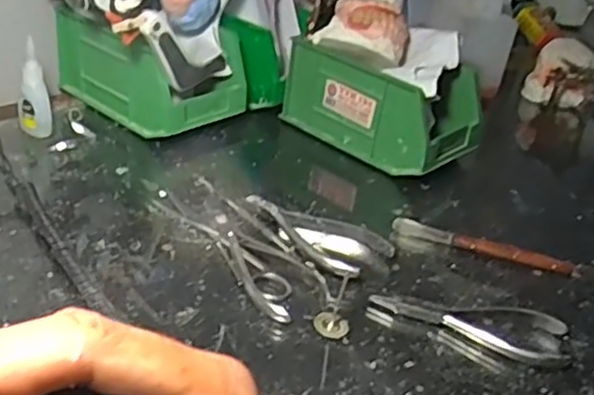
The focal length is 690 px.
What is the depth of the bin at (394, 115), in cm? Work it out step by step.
Endpoints: (284, 93), (483, 127)
Actual size ~ 19.4 cm
Size in the image = sqrt((483 - 284)**2 + (127 - 93)**2) = 202 px
Depth = focal length * actual size / size in the image = 690 * 19.4 / 202 = 66.3 cm
